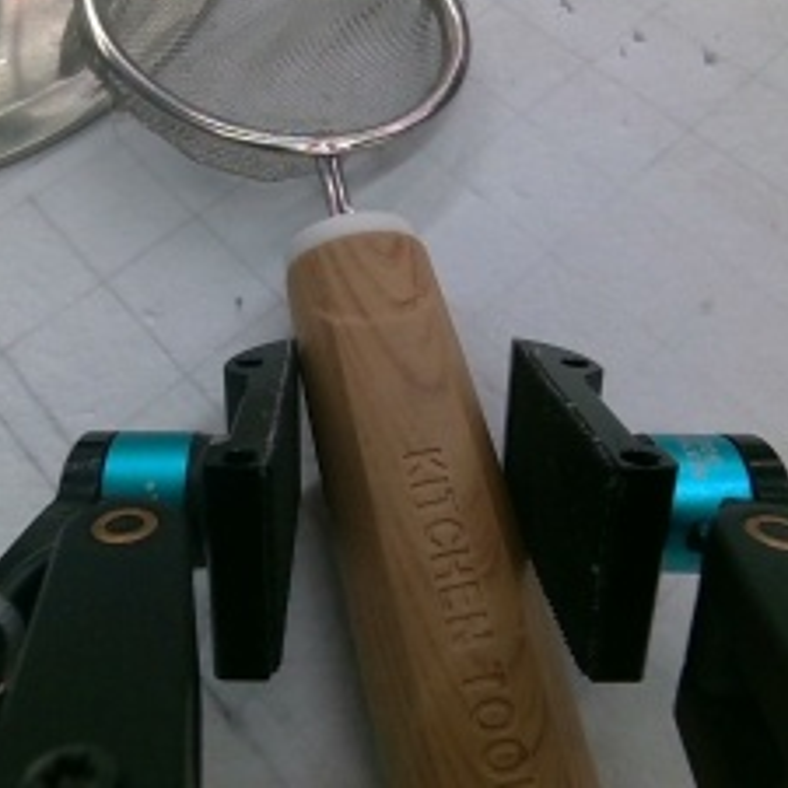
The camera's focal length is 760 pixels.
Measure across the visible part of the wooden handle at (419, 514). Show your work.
Real size ≈ 2.0 cm
Edge pixels: (332, 539), (501, 492)
Size in pixels = √((501 - 332)² + (539 - 492)²) = 175 px
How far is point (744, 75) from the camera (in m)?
0.148
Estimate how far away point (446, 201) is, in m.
0.137
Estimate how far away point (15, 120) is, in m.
0.145
